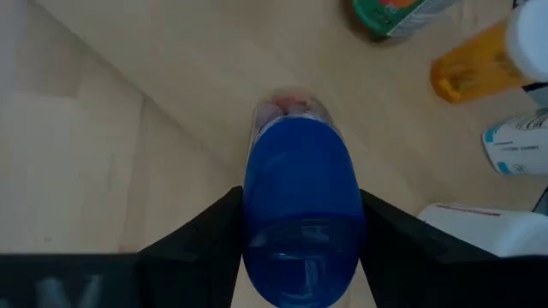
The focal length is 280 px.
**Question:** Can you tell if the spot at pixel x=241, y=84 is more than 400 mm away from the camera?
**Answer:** no

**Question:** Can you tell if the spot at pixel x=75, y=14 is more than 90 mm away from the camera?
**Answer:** yes

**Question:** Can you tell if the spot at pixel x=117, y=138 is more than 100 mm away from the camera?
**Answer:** yes

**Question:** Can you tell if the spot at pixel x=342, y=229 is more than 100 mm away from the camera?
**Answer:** no

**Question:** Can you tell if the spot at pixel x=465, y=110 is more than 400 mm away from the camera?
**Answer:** no

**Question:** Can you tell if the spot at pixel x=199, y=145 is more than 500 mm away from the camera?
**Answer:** no

